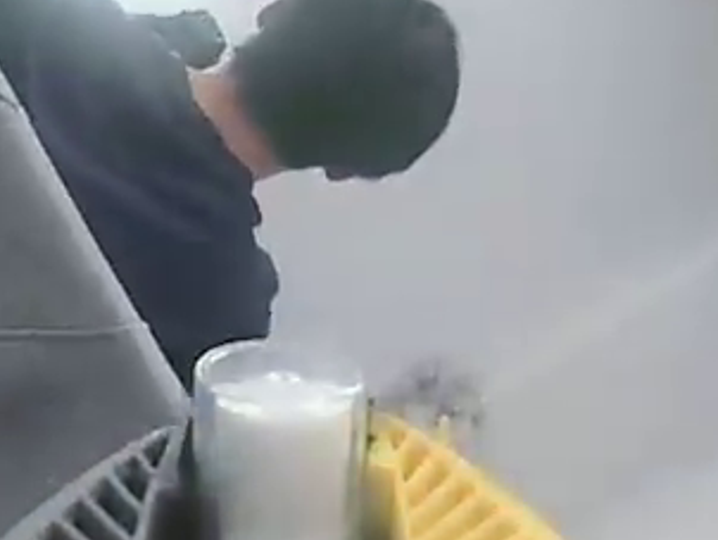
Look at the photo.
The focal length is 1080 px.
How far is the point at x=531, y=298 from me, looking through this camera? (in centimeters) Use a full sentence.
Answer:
The z-distance from the camera to the point at x=531, y=298 is 220.1 cm.
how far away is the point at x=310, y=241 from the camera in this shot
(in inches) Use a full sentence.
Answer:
From where the picture was taken, the point at x=310, y=241 is about 83.1 in away.
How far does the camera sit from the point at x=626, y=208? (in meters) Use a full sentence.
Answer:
From the viewpoint of this photo, the point at x=626, y=208 is 2.206 m away.
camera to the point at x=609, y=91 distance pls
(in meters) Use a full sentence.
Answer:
Seen from the camera, the point at x=609, y=91 lies at a depth of 2.161 m.
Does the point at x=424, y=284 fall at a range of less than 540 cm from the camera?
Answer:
Yep.
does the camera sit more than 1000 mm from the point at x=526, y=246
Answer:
Yep.
